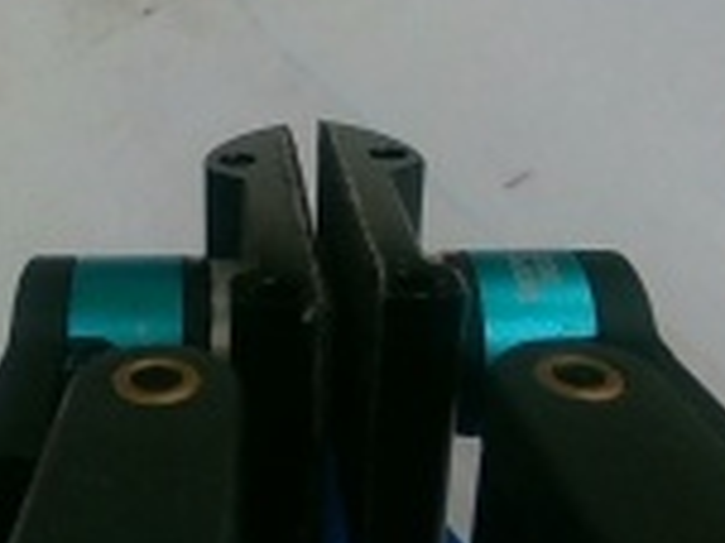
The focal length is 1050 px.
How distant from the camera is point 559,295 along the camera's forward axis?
0.090m

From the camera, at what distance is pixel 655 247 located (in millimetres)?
191

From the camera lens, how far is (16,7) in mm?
224

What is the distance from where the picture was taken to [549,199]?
0.196 meters

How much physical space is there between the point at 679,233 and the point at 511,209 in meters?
0.029

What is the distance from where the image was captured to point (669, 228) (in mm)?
193

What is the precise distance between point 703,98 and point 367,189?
5.02 inches

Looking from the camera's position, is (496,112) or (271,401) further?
(496,112)

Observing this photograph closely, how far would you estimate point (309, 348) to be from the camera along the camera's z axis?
85 millimetres

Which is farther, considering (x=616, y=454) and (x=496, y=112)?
(x=496, y=112)

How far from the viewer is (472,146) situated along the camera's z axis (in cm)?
20.3

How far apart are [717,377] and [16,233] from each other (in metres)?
0.126

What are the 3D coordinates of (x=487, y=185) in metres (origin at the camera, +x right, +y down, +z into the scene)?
(0.022, -0.016, 0.198)

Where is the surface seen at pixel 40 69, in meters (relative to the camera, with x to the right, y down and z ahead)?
(-0.069, -0.043, 0.215)

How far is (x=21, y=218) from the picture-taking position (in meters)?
0.196

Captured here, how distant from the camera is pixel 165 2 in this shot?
223mm

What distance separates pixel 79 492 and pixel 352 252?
1.62 inches

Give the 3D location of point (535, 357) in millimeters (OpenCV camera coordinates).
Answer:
(12, 6, 80)
